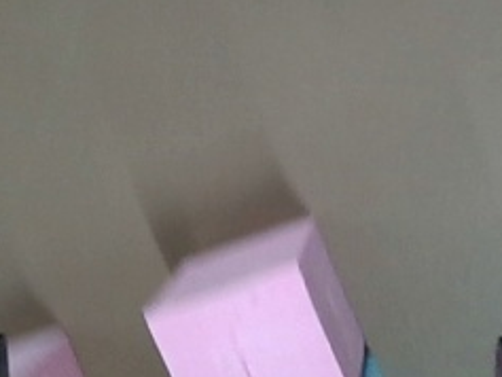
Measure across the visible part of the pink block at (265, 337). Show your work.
Actual span ≈ 7.9 cm
Edges: (171, 373), (349, 306)
Apparent span = √((349 − 171)² + (373 − 306)²) = 190 px
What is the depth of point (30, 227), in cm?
37.6
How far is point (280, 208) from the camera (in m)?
0.361
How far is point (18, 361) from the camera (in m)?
0.365
